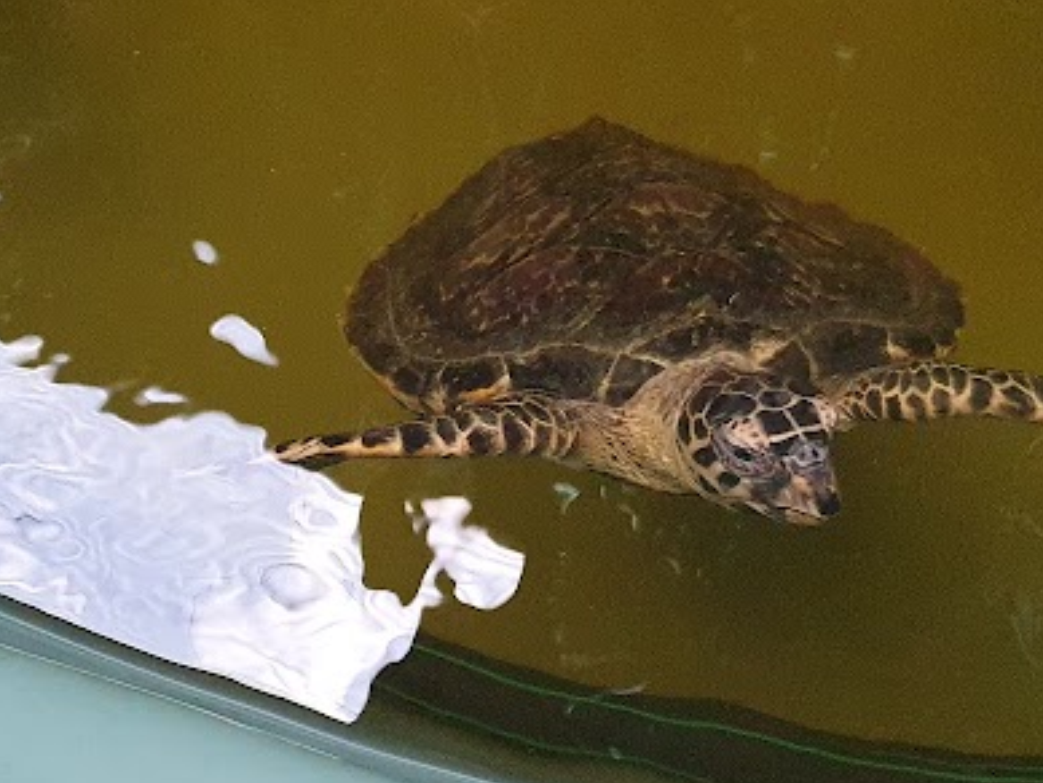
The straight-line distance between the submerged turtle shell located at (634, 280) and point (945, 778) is 0.34 m.
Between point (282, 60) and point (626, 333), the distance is 0.31 m.
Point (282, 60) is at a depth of 1.41 m.
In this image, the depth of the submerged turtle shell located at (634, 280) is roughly 1.29 m.
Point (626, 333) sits 1.29 m from the camera.
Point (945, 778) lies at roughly 1.18 m from the camera.
